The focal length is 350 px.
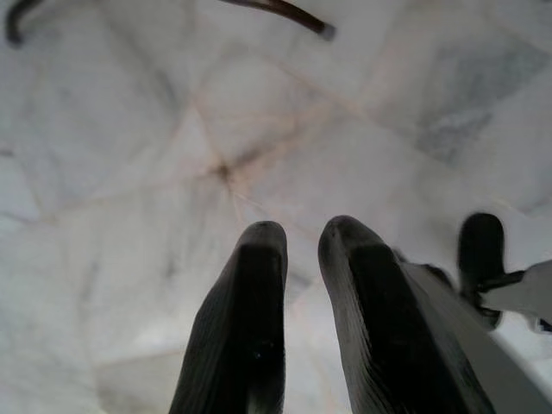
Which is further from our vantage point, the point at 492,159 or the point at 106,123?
the point at 106,123

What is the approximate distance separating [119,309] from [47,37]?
687 mm

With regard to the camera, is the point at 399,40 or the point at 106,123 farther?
the point at 106,123

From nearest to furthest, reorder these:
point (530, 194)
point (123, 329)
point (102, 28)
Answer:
point (530, 194), point (123, 329), point (102, 28)

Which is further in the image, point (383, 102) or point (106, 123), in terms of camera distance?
point (106, 123)

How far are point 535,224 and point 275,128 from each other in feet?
1.60

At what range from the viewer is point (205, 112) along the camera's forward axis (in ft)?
2.27

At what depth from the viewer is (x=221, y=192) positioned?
68.3cm

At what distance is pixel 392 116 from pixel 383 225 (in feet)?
0.65

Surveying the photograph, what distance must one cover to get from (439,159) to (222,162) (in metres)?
0.40

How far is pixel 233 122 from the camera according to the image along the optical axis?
679 millimetres

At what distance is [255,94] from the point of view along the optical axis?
67.1 cm

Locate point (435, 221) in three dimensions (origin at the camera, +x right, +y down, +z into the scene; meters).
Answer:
(0.279, 0.027, 0.625)

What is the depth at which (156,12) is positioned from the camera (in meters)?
0.79

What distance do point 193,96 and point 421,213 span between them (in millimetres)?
493

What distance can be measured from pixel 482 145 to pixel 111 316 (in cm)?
79.1

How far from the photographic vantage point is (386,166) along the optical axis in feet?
2.08

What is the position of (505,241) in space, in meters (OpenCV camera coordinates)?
(0.398, 0.063, 0.611)

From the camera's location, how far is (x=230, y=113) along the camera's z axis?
0.68 meters

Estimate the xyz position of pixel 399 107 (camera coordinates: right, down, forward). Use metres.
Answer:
(0.218, -0.178, 0.631)

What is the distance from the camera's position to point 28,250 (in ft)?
2.60

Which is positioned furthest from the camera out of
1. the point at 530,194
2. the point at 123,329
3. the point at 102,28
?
the point at 102,28

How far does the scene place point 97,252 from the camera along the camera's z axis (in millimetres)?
736
